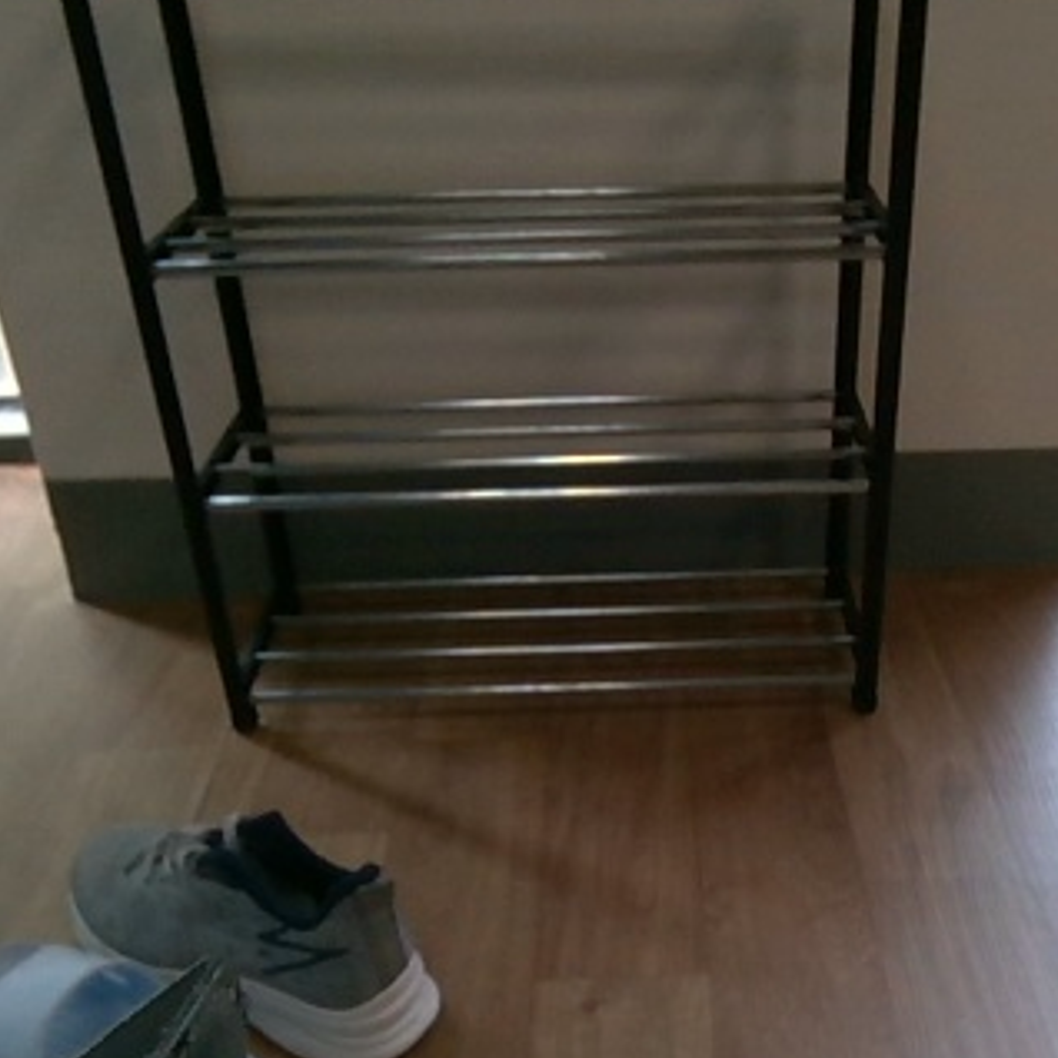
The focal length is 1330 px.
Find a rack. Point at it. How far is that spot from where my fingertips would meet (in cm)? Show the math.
Where the fingertips would meet: pixel (793, 1009), depth: about 10.0 cm
Rack: pixel (550, 637), depth: about 117.6 cm
Ahead = object depth - fingertip depth = 117.6 - 10.0 = 107.6 cm
Right of the fingertips: about -13.1 cm
Down from the fingertips: about -8.9 cm
Straight-line distance = sqrt(ahead^2 + right^2 + down^2) = sqrt(107.6^2 + (-13.1)^2 + (-8.9)^2) = 108.8 cm
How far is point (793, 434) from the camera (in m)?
1.216
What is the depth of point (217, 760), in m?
1.014
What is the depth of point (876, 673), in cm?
108.5
